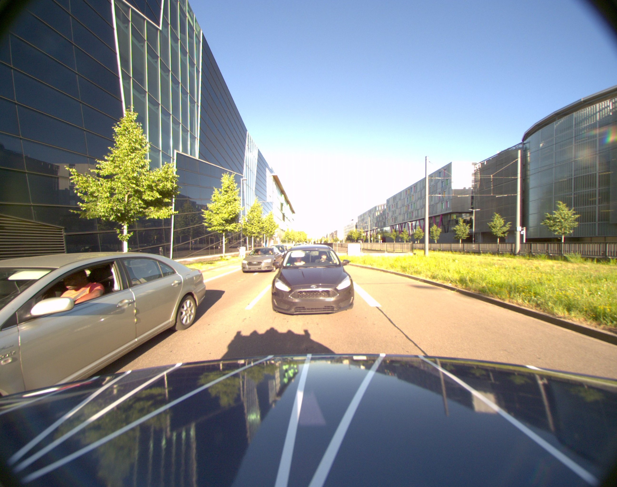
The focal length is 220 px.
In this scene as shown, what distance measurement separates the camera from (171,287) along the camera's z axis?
369 cm

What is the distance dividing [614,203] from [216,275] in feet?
185

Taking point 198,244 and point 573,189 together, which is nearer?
point 198,244

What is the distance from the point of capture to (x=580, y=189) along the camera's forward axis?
36133 mm

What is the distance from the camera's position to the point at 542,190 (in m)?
41.7

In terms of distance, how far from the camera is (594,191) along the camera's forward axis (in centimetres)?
3469

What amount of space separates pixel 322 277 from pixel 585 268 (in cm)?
1647

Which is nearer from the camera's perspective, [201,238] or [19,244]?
[19,244]

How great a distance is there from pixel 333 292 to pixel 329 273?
884 mm

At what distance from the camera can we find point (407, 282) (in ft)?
29.1

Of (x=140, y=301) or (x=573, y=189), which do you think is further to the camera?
(x=573, y=189)

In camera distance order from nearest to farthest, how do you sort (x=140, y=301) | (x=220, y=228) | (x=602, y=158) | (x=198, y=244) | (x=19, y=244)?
(x=140, y=301), (x=19, y=244), (x=220, y=228), (x=198, y=244), (x=602, y=158)

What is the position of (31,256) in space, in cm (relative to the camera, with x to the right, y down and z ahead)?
(-1186, 47, 924)

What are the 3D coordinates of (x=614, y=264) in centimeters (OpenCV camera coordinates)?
(1886, 114, 1340)

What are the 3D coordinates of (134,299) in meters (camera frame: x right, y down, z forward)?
(-2.38, 0.72, 2.93)

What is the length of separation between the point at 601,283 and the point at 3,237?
71.3 ft

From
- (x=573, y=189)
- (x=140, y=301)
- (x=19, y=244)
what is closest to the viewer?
(x=140, y=301)

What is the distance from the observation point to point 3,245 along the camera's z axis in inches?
331

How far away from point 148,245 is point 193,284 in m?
15.1

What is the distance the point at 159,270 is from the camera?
3607 millimetres

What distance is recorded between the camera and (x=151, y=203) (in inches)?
353

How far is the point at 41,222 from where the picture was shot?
9.52 meters

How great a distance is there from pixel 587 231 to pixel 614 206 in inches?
176
